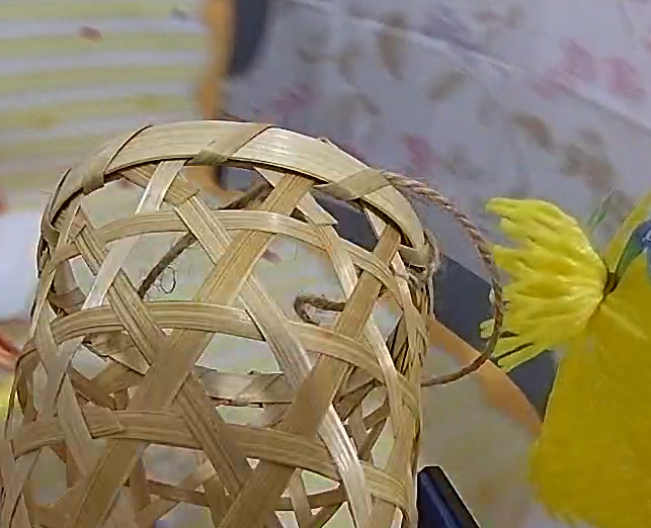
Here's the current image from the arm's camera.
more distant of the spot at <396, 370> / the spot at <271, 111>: the spot at <271, 111>
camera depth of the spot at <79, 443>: 8.3 cm
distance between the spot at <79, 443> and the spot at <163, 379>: 1.6 cm
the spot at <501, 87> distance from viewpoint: 62.5 cm
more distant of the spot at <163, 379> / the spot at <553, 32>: the spot at <553, 32>
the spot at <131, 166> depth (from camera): 10.5 cm
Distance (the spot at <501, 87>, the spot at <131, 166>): 59.1 cm
